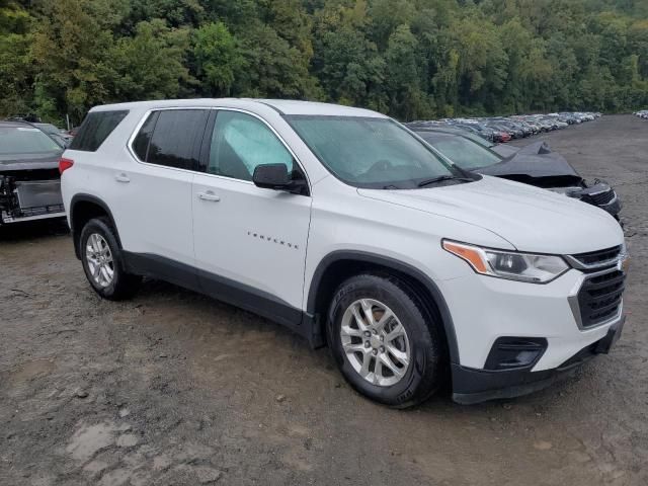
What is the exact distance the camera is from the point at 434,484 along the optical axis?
2.76 meters

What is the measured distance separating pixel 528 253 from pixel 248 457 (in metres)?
1.77

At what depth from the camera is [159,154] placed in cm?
453

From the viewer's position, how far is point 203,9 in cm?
6038

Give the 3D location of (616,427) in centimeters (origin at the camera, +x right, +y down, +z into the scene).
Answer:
(163, 103, 319)

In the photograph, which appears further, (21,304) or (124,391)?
(21,304)

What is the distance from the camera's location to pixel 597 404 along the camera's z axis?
11.3ft

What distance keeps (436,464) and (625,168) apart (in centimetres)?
1803

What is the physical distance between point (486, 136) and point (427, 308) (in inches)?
1378

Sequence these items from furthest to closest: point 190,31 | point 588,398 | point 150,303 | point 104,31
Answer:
1. point 190,31
2. point 104,31
3. point 150,303
4. point 588,398

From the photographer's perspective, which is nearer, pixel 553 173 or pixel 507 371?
pixel 507 371

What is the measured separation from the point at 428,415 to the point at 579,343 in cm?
94

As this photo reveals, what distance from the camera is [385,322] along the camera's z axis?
328cm

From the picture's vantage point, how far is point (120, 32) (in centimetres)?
5141

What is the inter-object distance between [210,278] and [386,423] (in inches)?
66.8

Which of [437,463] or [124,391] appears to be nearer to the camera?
[437,463]

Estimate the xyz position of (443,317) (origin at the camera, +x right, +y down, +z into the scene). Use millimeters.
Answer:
(629, 390, 2994)

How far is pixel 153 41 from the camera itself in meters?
44.5

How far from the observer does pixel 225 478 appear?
9.14 ft

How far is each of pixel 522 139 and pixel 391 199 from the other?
158ft

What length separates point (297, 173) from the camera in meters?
3.61

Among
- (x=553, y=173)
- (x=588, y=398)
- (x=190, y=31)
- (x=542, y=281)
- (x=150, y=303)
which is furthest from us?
(x=190, y=31)

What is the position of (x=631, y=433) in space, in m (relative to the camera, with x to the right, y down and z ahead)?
(1.68, 1.04, 3.12)
